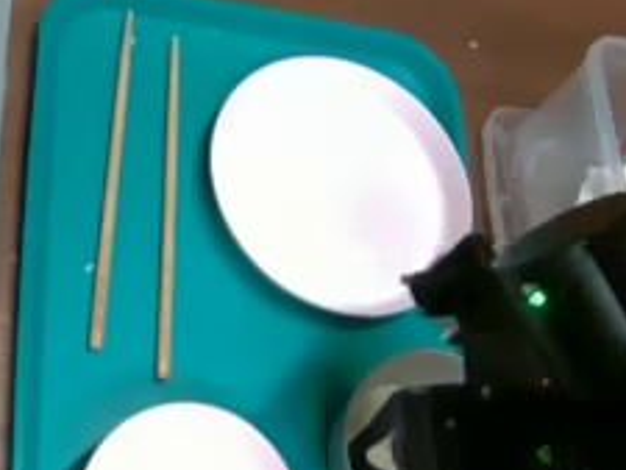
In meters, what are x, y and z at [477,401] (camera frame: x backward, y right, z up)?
(-0.424, 0.072, -0.076)

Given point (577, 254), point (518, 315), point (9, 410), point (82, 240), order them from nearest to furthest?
point (577, 254), point (518, 315), point (9, 410), point (82, 240)

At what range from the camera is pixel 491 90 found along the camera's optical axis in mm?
722

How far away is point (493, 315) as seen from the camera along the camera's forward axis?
40.7 centimetres

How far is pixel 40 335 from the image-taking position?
19.44 inches

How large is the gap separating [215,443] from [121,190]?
173 millimetres

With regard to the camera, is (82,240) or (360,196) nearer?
(82,240)

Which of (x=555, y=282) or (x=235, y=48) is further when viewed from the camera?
(x=235, y=48)

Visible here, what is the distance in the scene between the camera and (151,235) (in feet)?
1.809

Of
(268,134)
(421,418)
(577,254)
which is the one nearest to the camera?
(577,254)

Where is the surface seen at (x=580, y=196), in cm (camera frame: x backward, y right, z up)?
(-62.1, 16.7, 2.3)

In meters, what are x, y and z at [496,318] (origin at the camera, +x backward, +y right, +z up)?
(-0.404, 0.076, -0.036)

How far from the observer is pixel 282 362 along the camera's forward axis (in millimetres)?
555

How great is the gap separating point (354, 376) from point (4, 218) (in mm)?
236

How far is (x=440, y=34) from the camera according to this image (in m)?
0.725

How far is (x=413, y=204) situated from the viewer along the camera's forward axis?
637 millimetres

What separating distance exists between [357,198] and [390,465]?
0.204 metres

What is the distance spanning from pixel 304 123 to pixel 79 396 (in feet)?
0.801

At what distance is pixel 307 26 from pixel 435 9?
0.130 meters

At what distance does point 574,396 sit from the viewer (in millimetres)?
371

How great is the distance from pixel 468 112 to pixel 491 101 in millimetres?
25

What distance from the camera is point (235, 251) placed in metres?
0.572
